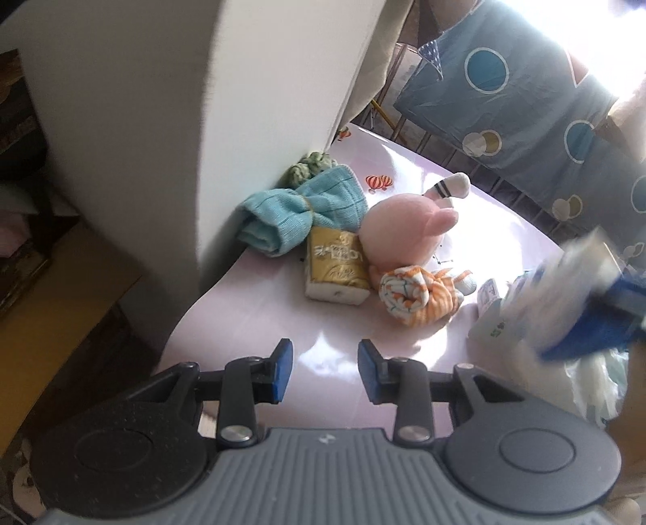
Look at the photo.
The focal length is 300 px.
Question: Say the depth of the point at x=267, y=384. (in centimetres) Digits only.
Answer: 9.3

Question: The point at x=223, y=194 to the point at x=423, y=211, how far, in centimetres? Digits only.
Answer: 17.1

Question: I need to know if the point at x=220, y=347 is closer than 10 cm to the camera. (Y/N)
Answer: N

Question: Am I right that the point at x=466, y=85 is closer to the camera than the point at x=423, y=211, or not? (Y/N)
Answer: N

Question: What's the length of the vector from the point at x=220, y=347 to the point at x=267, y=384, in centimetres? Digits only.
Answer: 14.7

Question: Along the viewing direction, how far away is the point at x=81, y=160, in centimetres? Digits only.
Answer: 22.4

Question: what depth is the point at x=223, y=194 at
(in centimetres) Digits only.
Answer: 22.7

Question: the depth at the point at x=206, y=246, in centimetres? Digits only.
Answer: 24.5

